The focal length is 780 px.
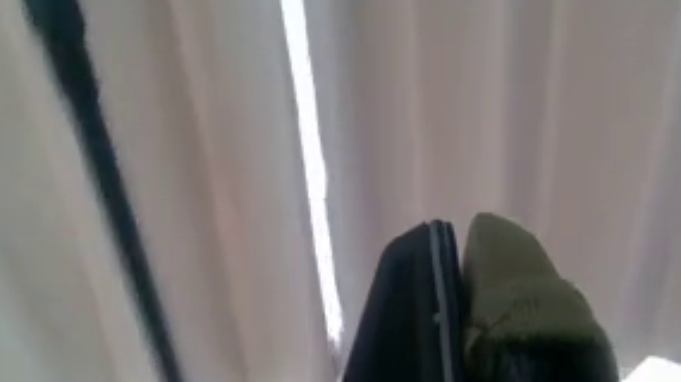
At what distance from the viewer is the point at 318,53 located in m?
0.829

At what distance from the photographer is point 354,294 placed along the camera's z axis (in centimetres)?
101.3

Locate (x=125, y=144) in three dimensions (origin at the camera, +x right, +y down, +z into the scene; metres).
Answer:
(-0.236, -0.050, 0.904)

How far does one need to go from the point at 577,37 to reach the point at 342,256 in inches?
14.76

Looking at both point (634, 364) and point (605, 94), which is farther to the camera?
point (634, 364)

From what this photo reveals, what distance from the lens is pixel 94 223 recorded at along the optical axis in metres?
0.962

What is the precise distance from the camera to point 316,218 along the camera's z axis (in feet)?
3.109

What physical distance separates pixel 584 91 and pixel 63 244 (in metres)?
0.656

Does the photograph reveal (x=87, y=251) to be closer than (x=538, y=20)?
No

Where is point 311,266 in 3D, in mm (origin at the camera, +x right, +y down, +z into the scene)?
(-34, 95, 989)

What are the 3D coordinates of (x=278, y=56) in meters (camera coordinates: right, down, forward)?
(-0.062, -0.137, 0.837)

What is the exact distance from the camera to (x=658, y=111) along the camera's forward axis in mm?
854

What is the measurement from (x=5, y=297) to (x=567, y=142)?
0.739m

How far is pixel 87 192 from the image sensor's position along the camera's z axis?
936mm

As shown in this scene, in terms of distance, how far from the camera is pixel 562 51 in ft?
2.788

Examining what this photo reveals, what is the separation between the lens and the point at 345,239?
0.965 meters

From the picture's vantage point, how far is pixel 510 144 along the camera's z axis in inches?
34.78

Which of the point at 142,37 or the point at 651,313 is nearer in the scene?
the point at 142,37

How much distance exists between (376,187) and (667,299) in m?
0.457

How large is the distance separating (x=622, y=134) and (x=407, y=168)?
0.820 feet

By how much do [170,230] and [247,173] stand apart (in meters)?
0.131
